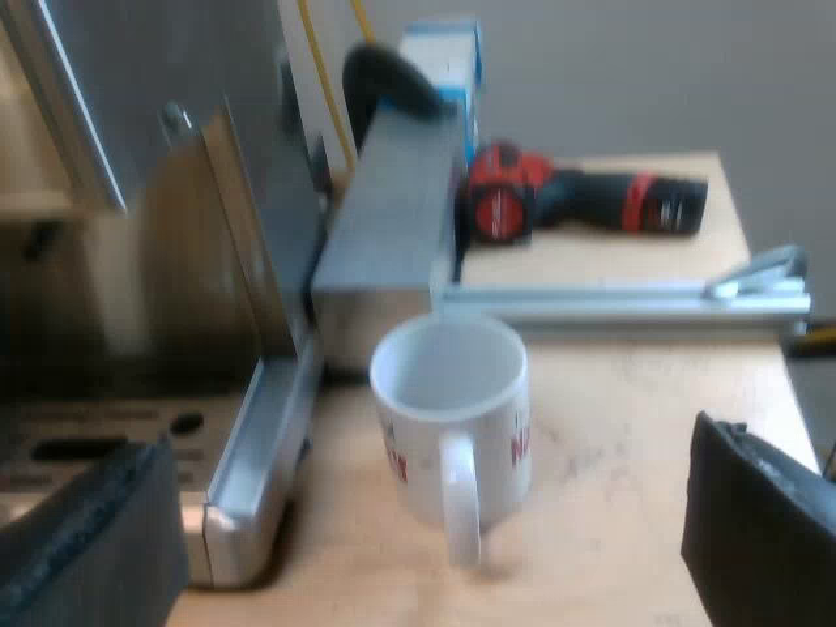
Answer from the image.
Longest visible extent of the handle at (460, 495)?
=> 65 mm.
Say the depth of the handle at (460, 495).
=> 367 mm.
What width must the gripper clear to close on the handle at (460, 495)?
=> 16 mm.
